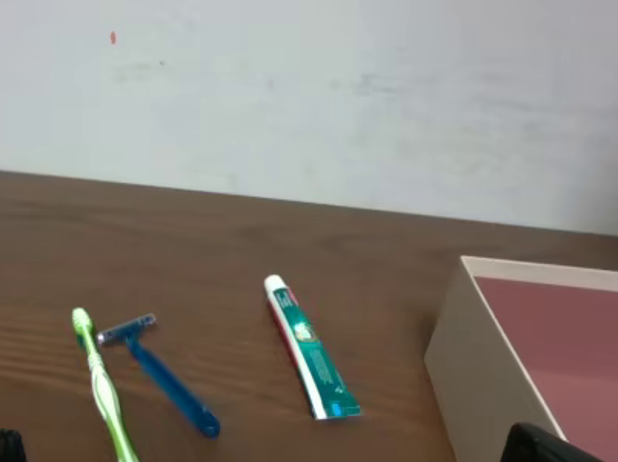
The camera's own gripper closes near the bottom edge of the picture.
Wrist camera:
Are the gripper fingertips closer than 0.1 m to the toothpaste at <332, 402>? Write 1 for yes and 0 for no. 0
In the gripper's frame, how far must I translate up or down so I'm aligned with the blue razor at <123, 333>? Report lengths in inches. It's 5.1 in down.
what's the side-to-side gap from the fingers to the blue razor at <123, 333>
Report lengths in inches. Something like 3.8 in left.
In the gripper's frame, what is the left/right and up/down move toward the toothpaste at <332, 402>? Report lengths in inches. Go 2.0 in right and 5.6 in down.
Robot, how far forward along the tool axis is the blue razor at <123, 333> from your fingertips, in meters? Close to 0.241 m.
